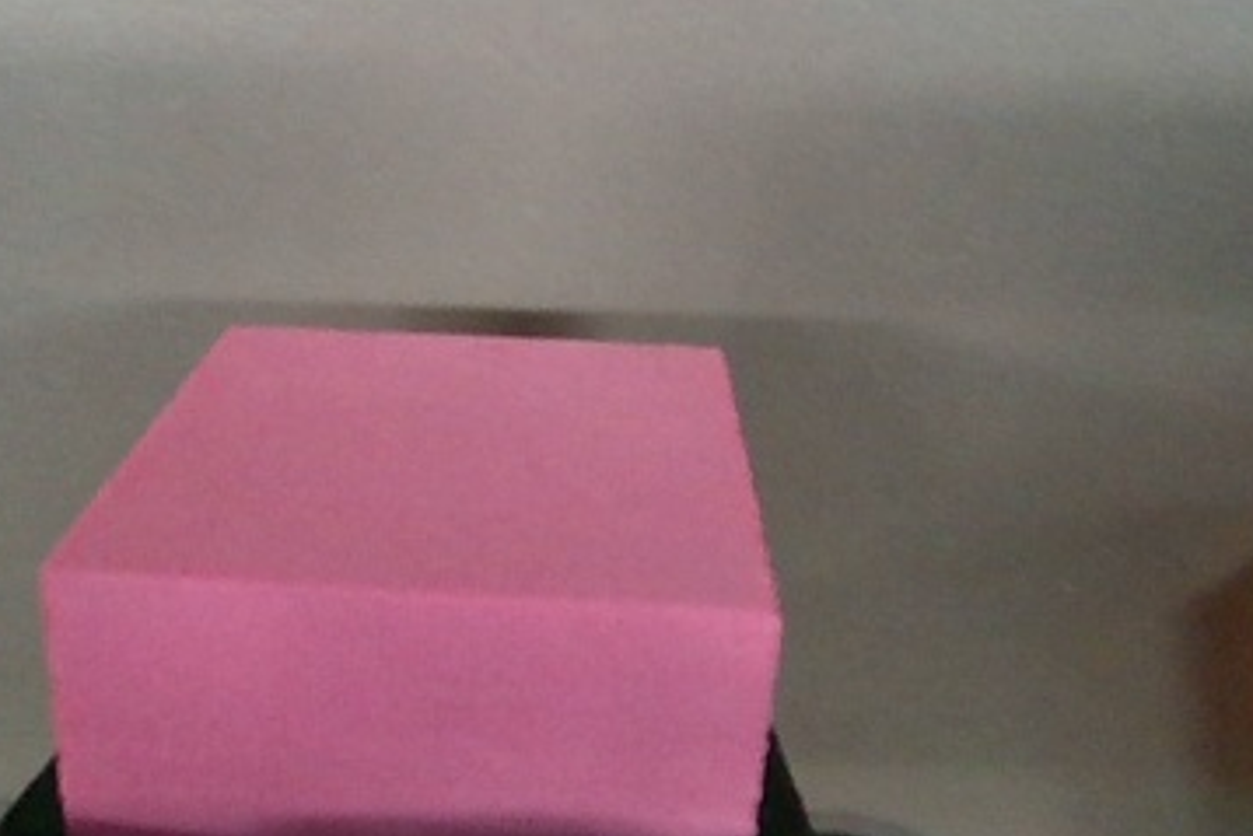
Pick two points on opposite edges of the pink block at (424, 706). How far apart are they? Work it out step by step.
Physical span ≈ 6.1 cm
Edges: (57, 706), (768, 706)
Span in the image = 768 - 57 = 711 px
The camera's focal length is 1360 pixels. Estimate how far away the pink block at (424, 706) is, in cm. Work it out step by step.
Distance from the camera = focal length * physical span / span in the image = 1360 * 6.1 / 711 = 11.7 cm
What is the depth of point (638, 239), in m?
0.198
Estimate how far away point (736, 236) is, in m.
0.198
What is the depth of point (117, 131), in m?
0.194
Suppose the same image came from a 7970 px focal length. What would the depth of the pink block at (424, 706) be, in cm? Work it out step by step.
Distance from the camera = focal length * physical span / span in the image = 7970 * 6.1 / 711 = 68.4 cm
